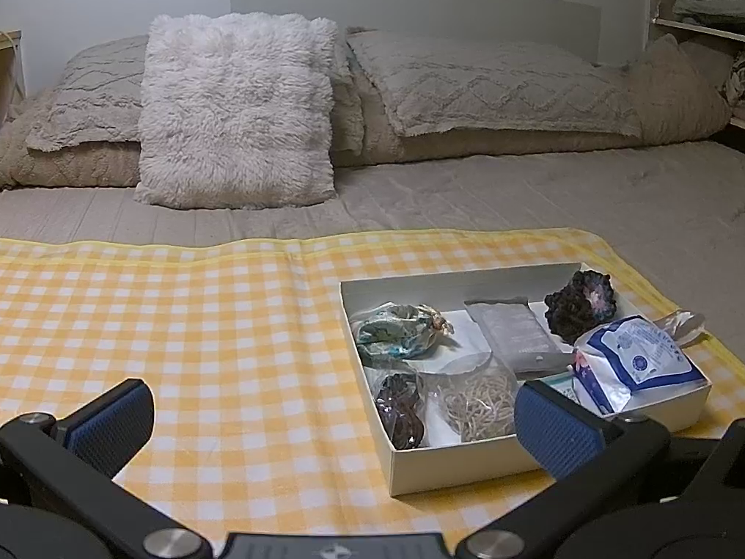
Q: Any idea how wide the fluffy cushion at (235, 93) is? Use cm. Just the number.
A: 34.4
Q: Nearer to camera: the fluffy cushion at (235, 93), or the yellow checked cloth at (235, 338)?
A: yellow checked cloth
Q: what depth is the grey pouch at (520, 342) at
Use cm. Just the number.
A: 53.5
